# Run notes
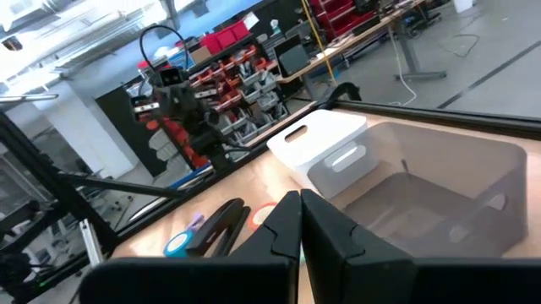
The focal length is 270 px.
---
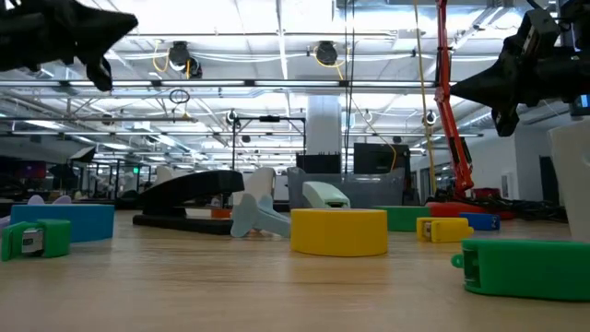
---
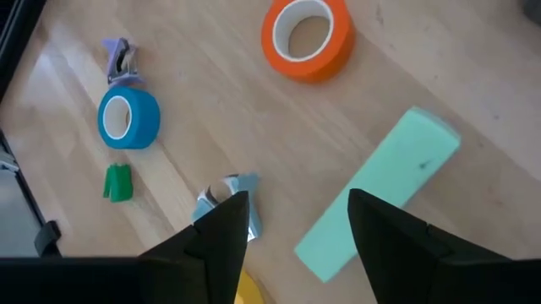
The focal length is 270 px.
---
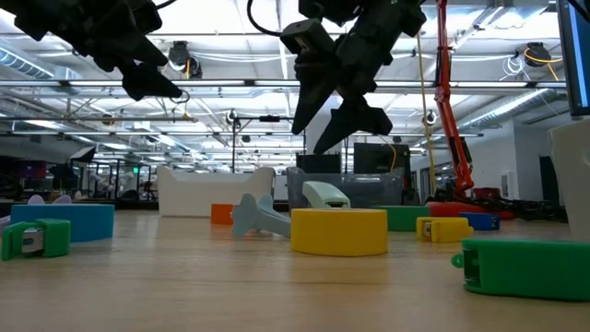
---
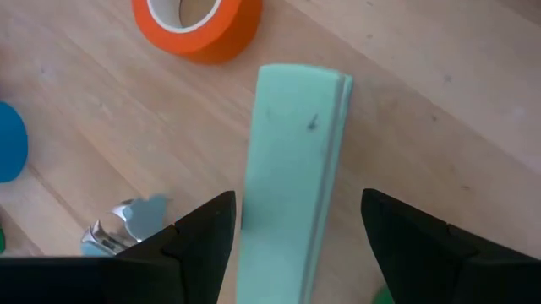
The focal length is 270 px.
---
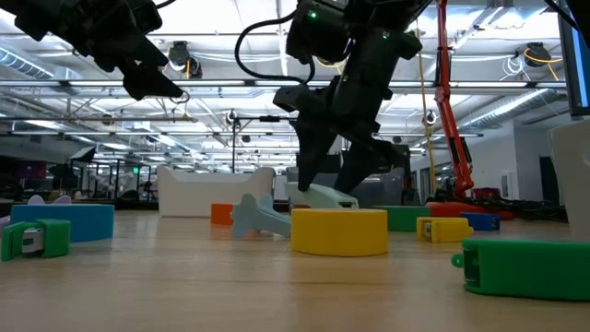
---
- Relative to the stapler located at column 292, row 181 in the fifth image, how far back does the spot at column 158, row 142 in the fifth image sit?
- 0.07 meters.
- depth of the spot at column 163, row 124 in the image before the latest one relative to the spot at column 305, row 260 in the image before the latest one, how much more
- Around 0.06 meters, I think.
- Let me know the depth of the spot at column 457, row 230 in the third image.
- Roughly 0.16 meters from the viewpoint.
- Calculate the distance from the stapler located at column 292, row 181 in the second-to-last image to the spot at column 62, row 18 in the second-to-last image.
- The distance is about 0.20 meters.
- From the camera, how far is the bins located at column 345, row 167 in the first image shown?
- It's about 0.39 meters away.
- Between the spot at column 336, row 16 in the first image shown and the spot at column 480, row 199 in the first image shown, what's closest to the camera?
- Looks like the spot at column 480, row 199 in the first image shown.
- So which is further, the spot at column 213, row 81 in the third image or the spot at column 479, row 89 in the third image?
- That would be the spot at column 213, row 81 in the third image.
